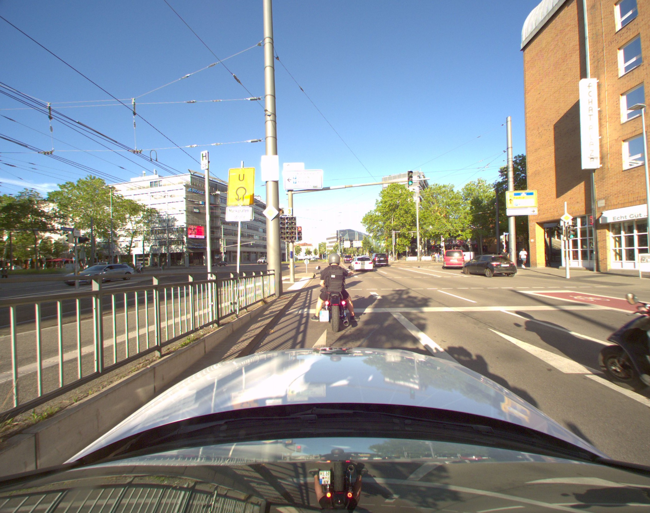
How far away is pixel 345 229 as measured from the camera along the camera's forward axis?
120 feet

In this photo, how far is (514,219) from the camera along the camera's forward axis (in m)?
32.7

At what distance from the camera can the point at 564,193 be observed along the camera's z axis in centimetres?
1825

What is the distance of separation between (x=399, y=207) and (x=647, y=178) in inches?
1834

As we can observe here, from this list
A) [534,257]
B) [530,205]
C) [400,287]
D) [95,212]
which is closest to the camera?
[400,287]

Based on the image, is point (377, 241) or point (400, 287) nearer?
point (400, 287)

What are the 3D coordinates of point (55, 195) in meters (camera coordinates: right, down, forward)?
(-55.28, -11.84, 48.96)

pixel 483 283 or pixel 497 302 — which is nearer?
pixel 497 302

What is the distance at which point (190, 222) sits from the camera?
6591 centimetres

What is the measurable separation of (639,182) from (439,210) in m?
56.7

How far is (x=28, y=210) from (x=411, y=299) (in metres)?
57.9

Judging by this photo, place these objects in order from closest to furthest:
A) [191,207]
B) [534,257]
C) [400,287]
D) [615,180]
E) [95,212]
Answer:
1. [400,287]
2. [615,180]
3. [534,257]
4. [95,212]
5. [191,207]

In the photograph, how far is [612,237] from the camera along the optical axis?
15.4 meters

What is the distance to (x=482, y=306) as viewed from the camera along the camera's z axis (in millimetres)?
7122

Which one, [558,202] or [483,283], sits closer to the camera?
[483,283]

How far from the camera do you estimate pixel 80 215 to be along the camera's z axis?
48928 millimetres

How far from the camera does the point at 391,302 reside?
25.8ft

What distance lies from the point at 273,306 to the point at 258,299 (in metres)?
0.47

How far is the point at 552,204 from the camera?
19.3m

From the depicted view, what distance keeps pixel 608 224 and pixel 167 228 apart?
2932 inches

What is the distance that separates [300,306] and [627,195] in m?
20.3

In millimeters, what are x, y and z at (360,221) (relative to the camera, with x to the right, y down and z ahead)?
(9208, -9739, 71247)

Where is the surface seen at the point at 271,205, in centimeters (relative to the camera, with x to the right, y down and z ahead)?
(-212, -179, 884)
